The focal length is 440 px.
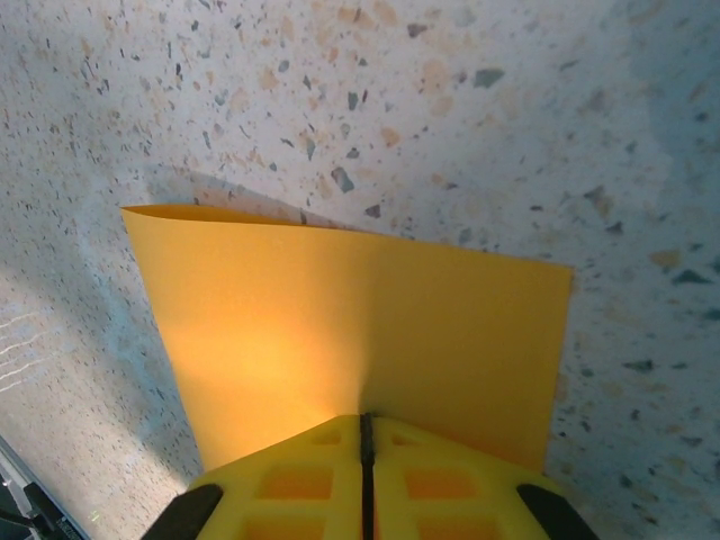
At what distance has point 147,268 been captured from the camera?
0.373 ft

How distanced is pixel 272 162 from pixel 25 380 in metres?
0.318

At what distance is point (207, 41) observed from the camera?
8.1cm

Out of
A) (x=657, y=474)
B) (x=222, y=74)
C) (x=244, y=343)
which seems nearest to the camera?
(x=657, y=474)

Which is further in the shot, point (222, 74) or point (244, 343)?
point (244, 343)

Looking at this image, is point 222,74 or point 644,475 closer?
point 644,475

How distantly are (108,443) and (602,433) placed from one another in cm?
24.5

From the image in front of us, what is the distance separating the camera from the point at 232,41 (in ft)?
0.253

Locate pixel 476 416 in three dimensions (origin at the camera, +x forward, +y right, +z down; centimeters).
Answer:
(7.4, 1.9, 2.4)

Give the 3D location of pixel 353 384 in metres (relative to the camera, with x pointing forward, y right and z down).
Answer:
(0.088, -0.002, 0.022)

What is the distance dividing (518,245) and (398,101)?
26mm

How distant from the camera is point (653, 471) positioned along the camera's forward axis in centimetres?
6.0

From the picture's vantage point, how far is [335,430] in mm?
82

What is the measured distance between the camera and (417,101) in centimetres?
6.1

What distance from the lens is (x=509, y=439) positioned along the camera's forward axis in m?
0.073

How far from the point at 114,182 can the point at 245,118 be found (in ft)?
0.202

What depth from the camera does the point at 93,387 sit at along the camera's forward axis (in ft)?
0.678

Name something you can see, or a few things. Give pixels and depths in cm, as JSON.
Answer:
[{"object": "paper", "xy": [338, 304], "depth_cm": 8.2}]
